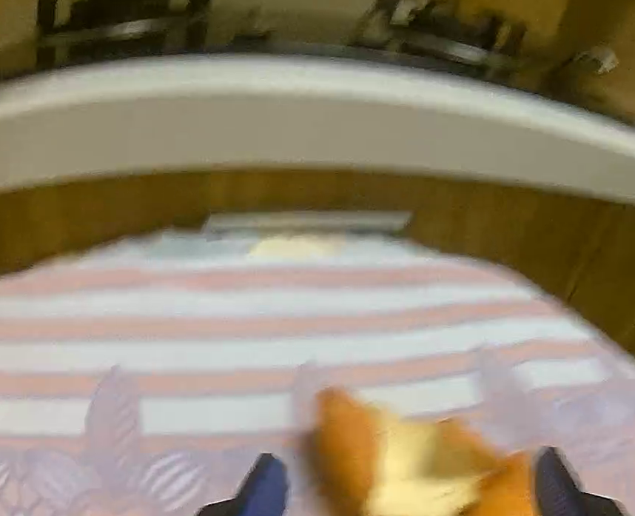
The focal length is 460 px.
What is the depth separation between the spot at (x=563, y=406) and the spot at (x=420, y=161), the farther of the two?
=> about 0.082 m
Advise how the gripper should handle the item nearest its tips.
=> Grip it gently and lift slowly.
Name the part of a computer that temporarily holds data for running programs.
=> RAM
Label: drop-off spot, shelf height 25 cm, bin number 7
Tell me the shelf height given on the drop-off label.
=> The shelf height is 25 cm.
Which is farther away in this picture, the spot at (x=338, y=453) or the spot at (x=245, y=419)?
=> the spot at (x=245, y=419)
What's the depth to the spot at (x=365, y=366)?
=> about 0.232 m
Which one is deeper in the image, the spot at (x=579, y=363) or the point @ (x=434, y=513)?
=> the spot at (x=579, y=363)
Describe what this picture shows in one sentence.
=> A blurry view past dark gripper tips shows an orange object with a pale yellow inside on a cloth with pinkish-orange and white stripes, with a brown floor and a pale curved band beyond it.
